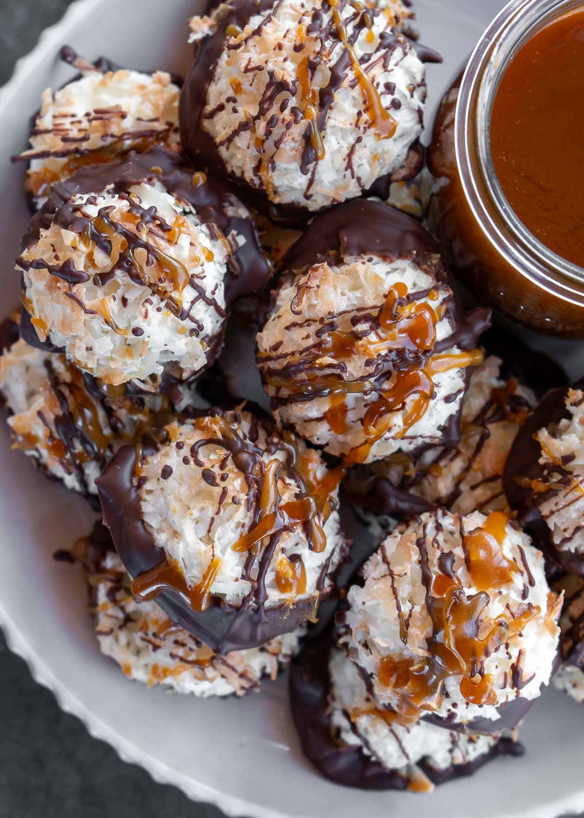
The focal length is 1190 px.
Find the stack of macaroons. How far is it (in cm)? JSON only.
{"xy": [431, 654], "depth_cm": 22.6}
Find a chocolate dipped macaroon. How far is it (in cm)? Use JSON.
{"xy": [367, 337], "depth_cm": 22.0}
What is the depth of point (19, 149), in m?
0.262
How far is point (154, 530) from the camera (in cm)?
22.7
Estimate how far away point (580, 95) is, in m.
0.235
